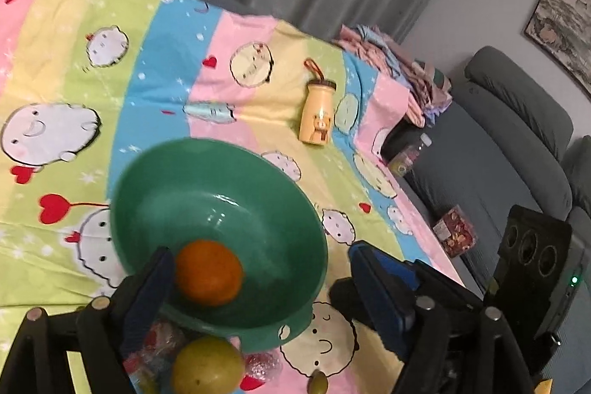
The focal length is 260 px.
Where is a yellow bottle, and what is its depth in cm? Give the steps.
Pixel: (318, 117)
Edge pixels: (304, 101), (333, 103)
Apparent size = sqrt((333 - 304)**2 + (103 - 101)**2) = 29 px
Real size ~ 6.1 cm
Distance from the camera = focal length * real size / apparent size = 260 * 6.1 / 29 = 54.7 cm
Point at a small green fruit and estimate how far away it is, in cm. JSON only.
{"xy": [317, 386], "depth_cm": 19.3}
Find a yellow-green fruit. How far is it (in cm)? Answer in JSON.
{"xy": [208, 370], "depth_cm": 14.8}
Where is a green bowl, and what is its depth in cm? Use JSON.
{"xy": [265, 196], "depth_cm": 32.2}
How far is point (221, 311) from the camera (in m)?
0.222
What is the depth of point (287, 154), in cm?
49.1
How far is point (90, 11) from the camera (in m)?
0.296
